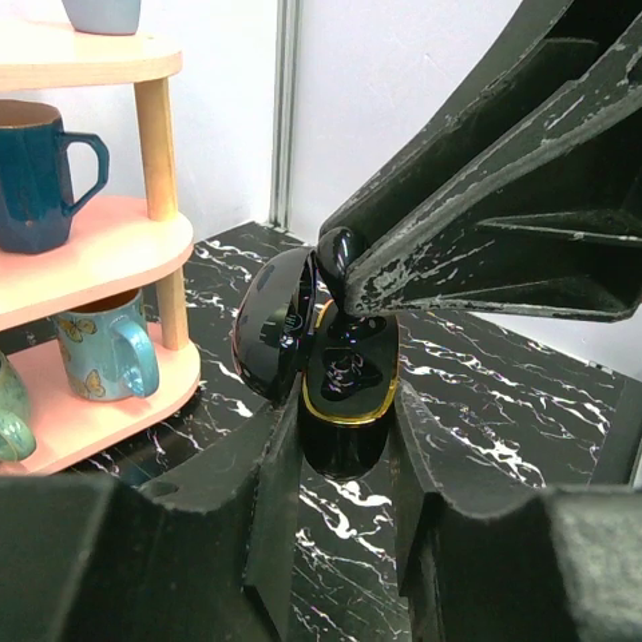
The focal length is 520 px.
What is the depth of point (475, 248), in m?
0.125
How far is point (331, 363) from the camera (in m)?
0.128
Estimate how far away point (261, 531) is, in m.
0.073
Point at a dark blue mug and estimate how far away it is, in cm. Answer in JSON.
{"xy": [8, 146], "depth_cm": 38.7}
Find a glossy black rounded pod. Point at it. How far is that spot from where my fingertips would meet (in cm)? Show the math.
Where the fingertips would meet: at (344, 393), depth ≈ 14.9 cm
Glossy black rounded pod: at (270, 337), depth ≈ 11.5 cm
Forward = object depth - fingertip depth = 11.5 - 14.9 = -3.4 cm
Right of the fingertips ≈ -1.6 cm
Down from the fingertips ≈ -1.7 cm
Total distance = sqrt(forward^2 + right^2 + down^2) = sqrt((-3.4)^2 + (-1.6)^2 + (-1.7)^2) = 4.1 cm
